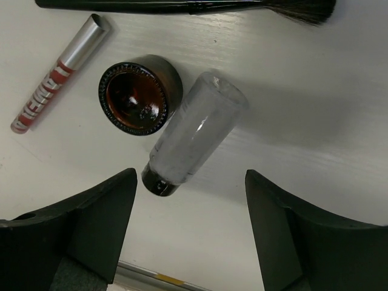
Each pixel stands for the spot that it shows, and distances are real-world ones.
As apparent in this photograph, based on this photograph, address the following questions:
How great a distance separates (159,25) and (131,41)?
0.073 ft

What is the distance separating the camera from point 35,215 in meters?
0.077

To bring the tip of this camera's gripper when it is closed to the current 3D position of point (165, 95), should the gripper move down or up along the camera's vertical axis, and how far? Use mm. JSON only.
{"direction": "up", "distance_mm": 47}

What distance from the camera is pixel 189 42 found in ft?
0.480

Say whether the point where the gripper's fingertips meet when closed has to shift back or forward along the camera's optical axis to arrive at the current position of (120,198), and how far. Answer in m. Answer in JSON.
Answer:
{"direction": "back", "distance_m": 0.026}

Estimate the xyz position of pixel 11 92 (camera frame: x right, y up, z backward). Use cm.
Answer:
(-15.8, 4.3, -19.7)

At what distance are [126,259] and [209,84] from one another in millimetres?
241

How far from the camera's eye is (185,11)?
13.3 centimetres

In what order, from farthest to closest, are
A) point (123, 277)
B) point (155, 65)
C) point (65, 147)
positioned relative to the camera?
1. point (123, 277)
2. point (65, 147)
3. point (155, 65)

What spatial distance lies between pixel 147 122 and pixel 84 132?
8.6cm

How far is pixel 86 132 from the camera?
0.654 ft

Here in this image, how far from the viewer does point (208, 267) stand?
0.249 metres

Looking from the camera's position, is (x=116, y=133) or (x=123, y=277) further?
(x=123, y=277)

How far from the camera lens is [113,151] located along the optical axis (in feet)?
0.663

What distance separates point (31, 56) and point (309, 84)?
0.649 ft

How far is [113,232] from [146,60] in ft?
0.318

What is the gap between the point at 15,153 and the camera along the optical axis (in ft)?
0.765

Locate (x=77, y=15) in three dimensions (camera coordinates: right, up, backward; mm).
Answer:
(-79, 83, -154)

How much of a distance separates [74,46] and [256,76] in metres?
0.119

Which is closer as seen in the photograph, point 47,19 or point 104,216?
point 104,216

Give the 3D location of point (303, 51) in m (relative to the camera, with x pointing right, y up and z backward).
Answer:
(0.060, 0.052, -0.134)

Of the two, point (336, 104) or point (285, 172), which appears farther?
point (285, 172)

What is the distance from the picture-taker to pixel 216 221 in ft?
0.701

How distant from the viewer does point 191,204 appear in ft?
0.691

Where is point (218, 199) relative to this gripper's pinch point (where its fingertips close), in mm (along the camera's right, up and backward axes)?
(22, -28, -52)

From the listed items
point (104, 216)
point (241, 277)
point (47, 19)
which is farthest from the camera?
point (241, 277)

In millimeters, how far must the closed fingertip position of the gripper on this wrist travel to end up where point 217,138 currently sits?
28
